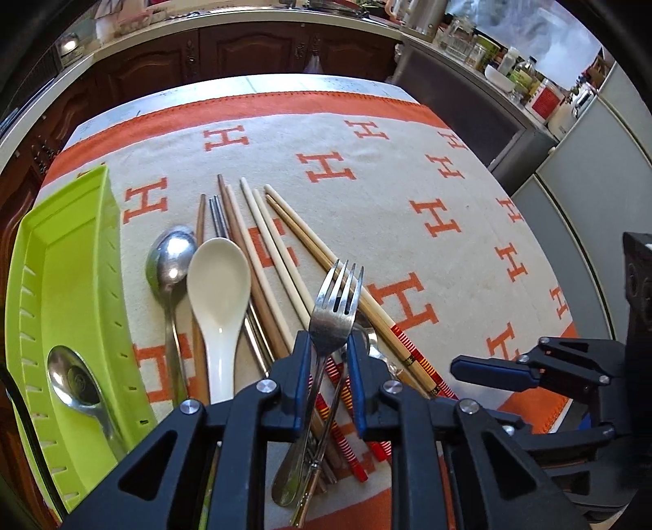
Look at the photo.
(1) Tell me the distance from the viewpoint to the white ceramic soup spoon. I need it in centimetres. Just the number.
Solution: 14.3
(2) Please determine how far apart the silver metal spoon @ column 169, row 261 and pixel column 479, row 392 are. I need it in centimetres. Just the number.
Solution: 25.5
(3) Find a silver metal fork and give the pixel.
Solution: column 332, row 310
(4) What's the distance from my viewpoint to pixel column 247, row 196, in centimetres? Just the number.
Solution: 19.1
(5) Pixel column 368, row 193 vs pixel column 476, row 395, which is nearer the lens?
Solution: pixel column 476, row 395
